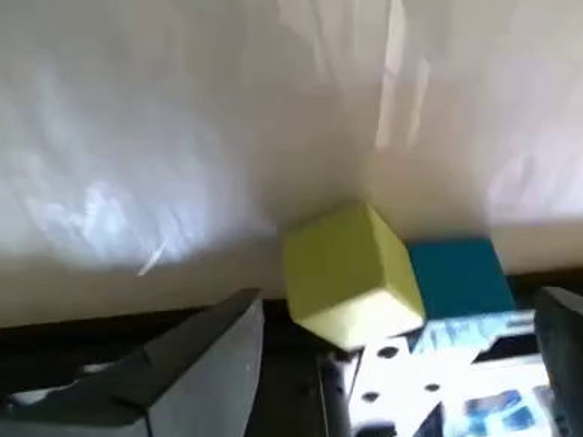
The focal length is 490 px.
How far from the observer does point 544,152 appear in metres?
0.131

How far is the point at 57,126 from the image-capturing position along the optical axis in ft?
0.371

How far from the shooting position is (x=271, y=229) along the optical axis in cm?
14.6

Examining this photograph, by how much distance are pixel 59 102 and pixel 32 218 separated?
4.0 centimetres

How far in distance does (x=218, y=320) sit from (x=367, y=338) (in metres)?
0.070

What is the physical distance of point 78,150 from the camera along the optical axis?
0.390 ft

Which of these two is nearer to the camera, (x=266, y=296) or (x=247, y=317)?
(x=247, y=317)

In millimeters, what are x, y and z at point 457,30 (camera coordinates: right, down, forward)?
(35, -40, 101)

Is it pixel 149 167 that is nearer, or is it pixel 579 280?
pixel 149 167

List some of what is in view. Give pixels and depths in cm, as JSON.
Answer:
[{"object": "light blue block", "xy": [459, 280], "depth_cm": 15.3}, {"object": "yellow block", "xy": [349, 275], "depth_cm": 13.2}]

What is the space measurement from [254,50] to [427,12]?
0.118 feet

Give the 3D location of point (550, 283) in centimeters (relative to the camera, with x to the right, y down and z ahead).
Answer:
(10.6, 2.6, 18.9)

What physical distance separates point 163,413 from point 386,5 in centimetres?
8.3

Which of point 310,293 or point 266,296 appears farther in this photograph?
point 266,296

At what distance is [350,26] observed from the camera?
100 millimetres

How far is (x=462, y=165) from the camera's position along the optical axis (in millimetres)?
133

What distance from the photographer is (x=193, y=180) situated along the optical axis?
0.129 meters

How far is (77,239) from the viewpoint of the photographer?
14.3 cm
